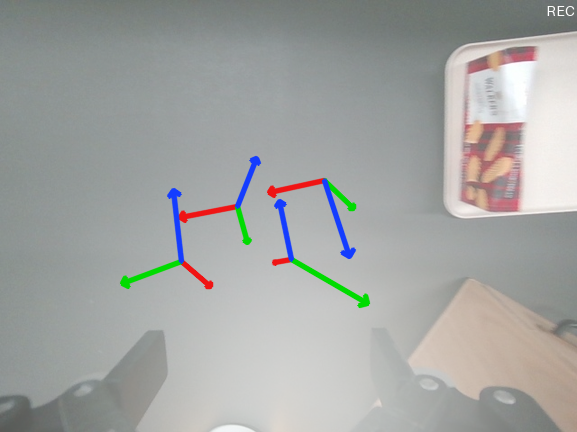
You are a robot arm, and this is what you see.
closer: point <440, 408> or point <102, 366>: point <440, 408>
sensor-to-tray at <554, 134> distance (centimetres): 53.5
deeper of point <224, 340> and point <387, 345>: point <224, 340>
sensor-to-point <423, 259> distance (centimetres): 60.5
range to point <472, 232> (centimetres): 58.7
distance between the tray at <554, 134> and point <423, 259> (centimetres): 27.6
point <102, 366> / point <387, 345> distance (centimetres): 77.7
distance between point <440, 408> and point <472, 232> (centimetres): 56.2
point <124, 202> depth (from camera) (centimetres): 62.8
